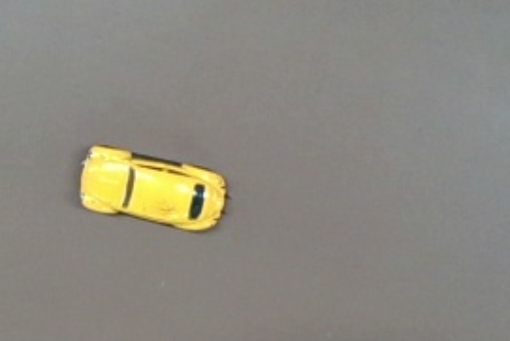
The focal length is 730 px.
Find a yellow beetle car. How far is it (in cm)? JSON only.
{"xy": [123, 181], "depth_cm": 52.2}
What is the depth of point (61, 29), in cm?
53.3
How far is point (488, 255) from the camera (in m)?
0.552
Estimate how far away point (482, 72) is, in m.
0.528
